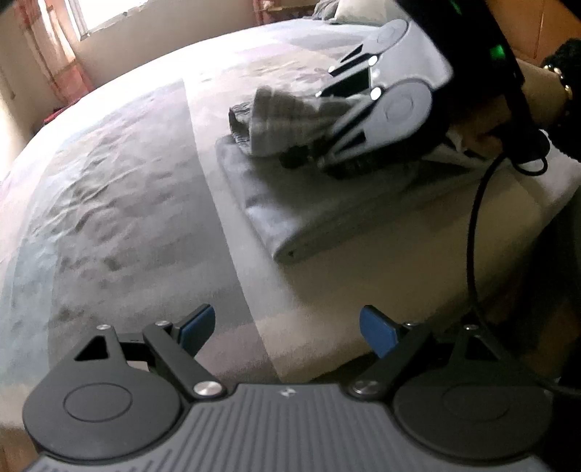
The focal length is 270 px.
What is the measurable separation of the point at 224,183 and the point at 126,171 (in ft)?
0.593

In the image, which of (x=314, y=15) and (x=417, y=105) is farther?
(x=314, y=15)

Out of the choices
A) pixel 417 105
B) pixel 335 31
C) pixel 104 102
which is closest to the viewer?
pixel 417 105

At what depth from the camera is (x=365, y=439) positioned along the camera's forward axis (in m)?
0.043

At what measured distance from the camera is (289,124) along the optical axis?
0.171 meters

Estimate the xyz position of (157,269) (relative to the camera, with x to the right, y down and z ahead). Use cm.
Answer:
(-11.8, 2.3, 22.5)

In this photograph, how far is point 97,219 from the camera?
284mm

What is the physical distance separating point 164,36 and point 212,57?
67.29 inches

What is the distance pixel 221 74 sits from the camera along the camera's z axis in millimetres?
541

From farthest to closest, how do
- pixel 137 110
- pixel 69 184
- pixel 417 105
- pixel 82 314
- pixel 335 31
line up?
pixel 335 31 → pixel 137 110 → pixel 69 184 → pixel 82 314 → pixel 417 105

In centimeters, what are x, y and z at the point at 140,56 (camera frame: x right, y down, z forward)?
(-128.0, -163.8, 166.0)

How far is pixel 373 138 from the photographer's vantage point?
0.405 ft

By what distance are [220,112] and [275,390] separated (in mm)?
433

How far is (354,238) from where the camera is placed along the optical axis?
0.720 feet

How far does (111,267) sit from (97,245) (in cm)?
4.9

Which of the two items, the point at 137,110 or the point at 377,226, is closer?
the point at 377,226

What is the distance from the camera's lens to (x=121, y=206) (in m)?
0.288

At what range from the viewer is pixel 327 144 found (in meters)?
0.161

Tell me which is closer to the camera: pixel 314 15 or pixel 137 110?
pixel 137 110

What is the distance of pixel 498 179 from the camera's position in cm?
24.0

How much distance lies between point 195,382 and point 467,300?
8.39 inches

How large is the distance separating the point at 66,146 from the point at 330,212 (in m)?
0.722

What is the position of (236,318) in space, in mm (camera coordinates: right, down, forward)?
(-38, 54, 192)
